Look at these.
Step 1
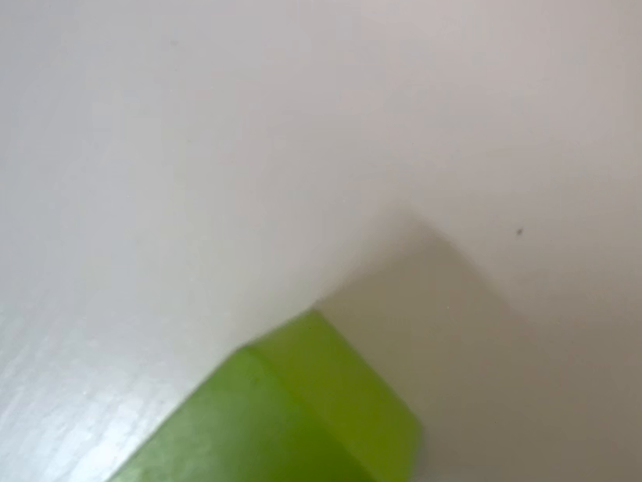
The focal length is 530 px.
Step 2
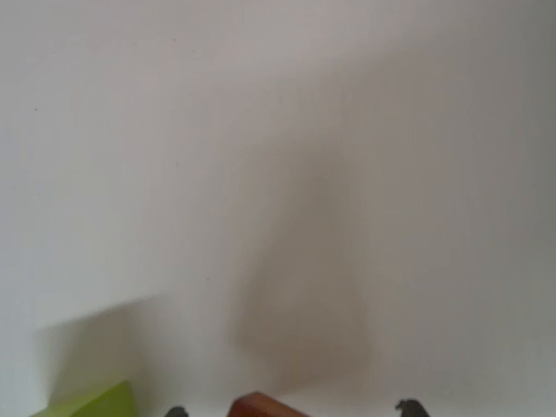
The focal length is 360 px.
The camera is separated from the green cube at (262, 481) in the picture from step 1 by 7.3 centimetres.
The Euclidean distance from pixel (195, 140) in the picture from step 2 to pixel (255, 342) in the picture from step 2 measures 6.9 centimetres.
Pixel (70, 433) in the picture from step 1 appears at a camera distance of 11.1 centimetres.
